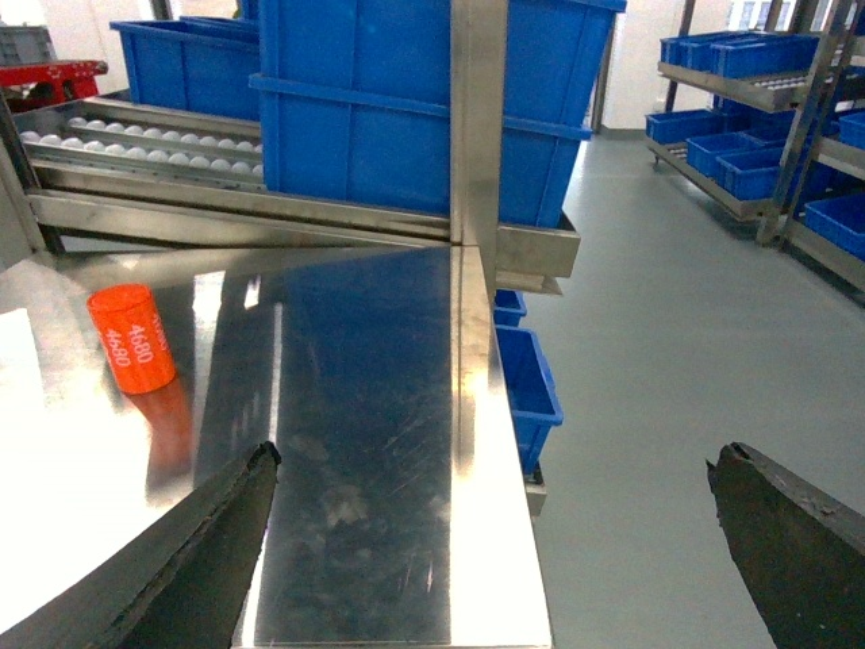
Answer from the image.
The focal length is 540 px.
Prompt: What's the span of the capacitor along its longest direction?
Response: The overall length of the capacitor works out to 0.095 m.

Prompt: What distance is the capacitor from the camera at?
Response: The camera is separated from the capacitor by 0.433 m.

